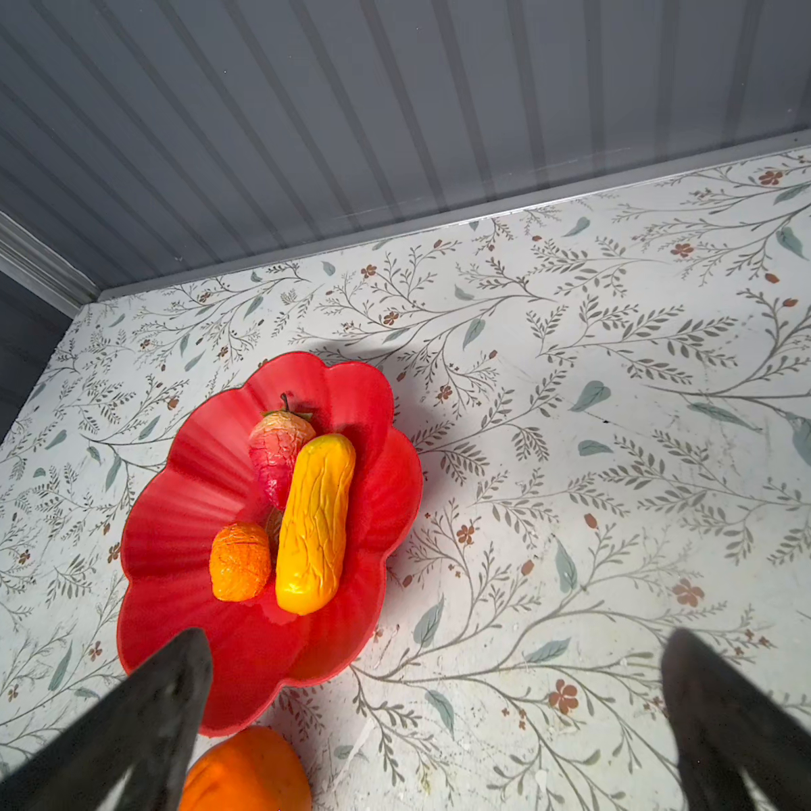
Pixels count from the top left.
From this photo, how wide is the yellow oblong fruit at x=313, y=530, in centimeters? 4.4
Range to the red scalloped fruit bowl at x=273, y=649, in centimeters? 31.3
